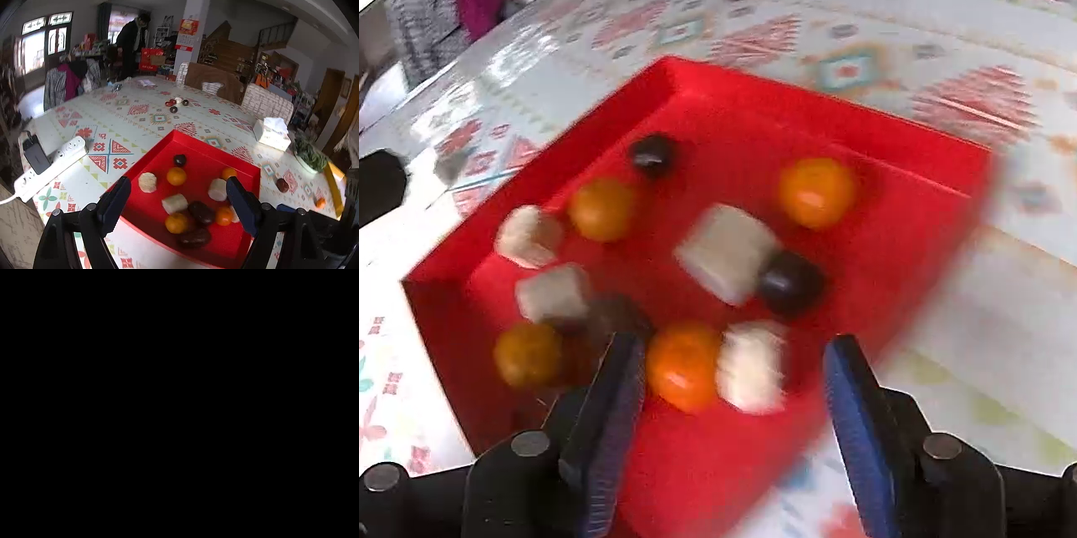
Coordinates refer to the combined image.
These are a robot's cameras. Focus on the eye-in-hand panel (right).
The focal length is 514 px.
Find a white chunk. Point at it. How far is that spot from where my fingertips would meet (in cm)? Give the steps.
Where the fingertips would meet: pixel (734, 355), depth ≈ 12.9 cm
White chunk: pixel (754, 366), depth ≈ 17.2 cm
Forward = object depth − fingertip depth = 17.2 − 12.9 = 4.3 cm
Right of the fingertips ≈ 0.7 cm
Down from the fingertips ≈ 1.6 cm
Straight-line distance = √(forward² + right² + down²) = √(4.3² + 0.7² + 1.6²) = 4.6 cm
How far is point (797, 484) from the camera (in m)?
0.167
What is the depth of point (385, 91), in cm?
332.8
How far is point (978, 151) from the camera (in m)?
0.199
